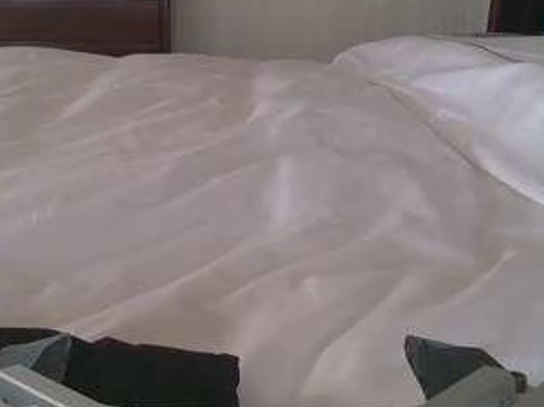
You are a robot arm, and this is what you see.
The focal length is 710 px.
Input: Which of point (13, 298) and point (269, 123) is the camera farther from?
Output: point (269, 123)
Input: how far away is point (114, 128) from the camera in this shot
In cm, please.
Output: 86.8 cm
Input: How far apart are point (114, 128) and point (13, 298) in real space, point to point, in cm?
Output: 43.7 cm
Input: Estimate the real-world distance between point (269, 123) and point (218, 22). In cm, please.
Output: 271.6 cm
Input: Next: point (69, 220) or point (195, 287), which is closer to the camera?
Output: point (195, 287)
Input: Would you say point (218, 22) sits under 860 cm away from the camera?
Output: yep
